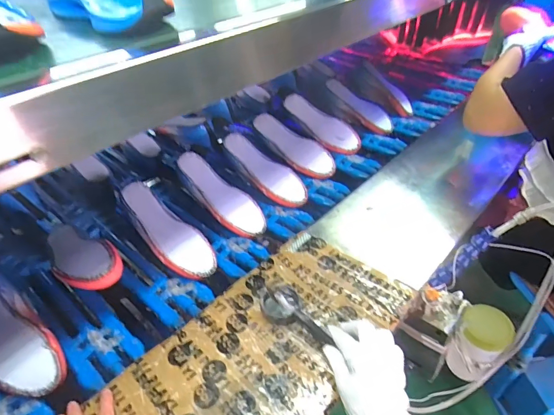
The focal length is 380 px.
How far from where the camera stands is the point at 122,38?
1.537ft

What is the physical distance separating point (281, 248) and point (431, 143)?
52.9cm

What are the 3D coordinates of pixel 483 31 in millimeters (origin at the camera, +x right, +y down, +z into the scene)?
(779, -667, 1425)

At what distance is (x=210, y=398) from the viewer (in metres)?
0.50

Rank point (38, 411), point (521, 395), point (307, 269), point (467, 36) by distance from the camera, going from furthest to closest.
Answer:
point (467, 36) → point (521, 395) → point (307, 269) → point (38, 411)

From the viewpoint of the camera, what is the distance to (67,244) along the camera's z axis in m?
0.66

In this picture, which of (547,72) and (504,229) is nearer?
(504,229)

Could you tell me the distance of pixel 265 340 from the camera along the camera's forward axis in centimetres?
56.1

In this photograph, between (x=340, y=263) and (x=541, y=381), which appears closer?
(x=340, y=263)

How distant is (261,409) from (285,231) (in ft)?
1.24

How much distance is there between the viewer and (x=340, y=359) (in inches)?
19.79

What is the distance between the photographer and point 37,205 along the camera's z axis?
0.81 metres

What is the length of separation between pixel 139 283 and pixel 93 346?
13.2cm

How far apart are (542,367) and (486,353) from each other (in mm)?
600

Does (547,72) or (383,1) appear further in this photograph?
(383,1)

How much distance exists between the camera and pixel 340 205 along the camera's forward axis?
0.82 m

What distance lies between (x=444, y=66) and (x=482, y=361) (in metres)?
1.41

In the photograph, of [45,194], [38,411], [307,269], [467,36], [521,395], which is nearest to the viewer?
[38,411]

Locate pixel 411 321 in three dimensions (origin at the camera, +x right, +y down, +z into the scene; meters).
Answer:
(0.240, 0.204, 0.676)

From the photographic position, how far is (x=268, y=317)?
58.1cm

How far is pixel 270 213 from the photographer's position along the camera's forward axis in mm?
841

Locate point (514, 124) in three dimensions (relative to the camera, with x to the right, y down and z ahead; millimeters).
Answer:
(488, -171, 775)

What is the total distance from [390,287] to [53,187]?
79.8 centimetres
